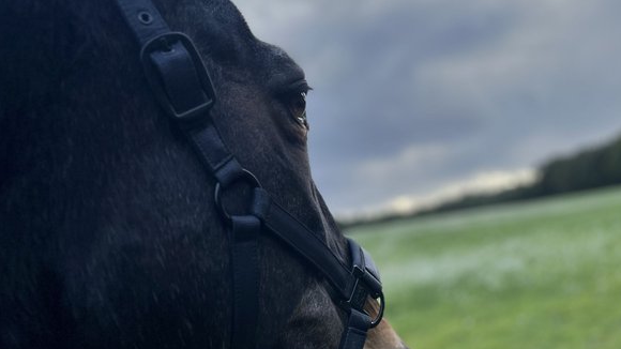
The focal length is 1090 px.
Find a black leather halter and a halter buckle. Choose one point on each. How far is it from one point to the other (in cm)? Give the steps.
Black leather halter: pixel (230, 175), depth ≈ 76.0 cm
Halter buckle: pixel (178, 76), depth ≈ 73.5 cm
Offset in the image plane ≈ 7.3 cm
Depth offset = 76.0 − 73.5 = 2.5 cm
Total distance = √(offset in the image plane² + depth offset²) = √(7.3² + 2.5²) = 7.7 cm
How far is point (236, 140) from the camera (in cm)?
77.3
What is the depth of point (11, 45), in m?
0.721
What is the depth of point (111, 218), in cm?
74.2
